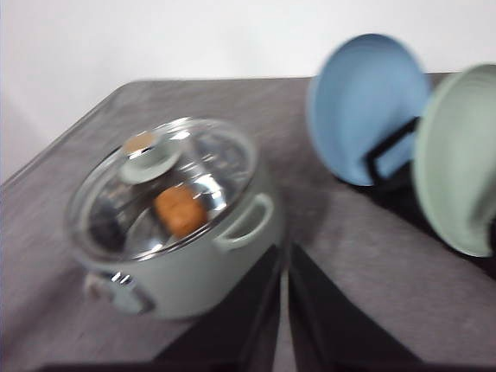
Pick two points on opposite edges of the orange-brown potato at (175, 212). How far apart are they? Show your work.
True span ≈ 5.0 cm
Edge pixels: (163, 221), (196, 199)
Apparent span = √((196 − 163)² + (221 − 199)²) = 40 px
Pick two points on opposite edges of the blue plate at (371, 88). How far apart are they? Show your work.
True span ≈ 19.3 cm
Edge pixels: (322, 160), (403, 46)
Apparent span = √((403 − 322)² + (160 − 46)²) = 140 px
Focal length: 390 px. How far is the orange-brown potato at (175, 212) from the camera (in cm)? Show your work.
Distance = focal length × true span ÷ apparent span = 390 × 5.0 ÷ 40 = 48.8 cm
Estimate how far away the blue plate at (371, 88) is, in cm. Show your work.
Distance = focal length × true span ÷ apparent span = 390 × 19.3 ÷ 140 = 53.8 cm
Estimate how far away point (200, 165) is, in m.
0.54
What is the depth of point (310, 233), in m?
0.53
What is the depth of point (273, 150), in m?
0.69
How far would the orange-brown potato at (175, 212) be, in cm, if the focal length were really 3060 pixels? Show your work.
Distance = focal length × true span ÷ apparent span = 3060 × 5.0 ÷ 40 = 382.5 cm
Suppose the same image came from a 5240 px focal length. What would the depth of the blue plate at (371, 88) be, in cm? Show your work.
Distance = focal length × true span ÷ apparent span = 5240 × 19.3 ÷ 140 = 722.4 cm
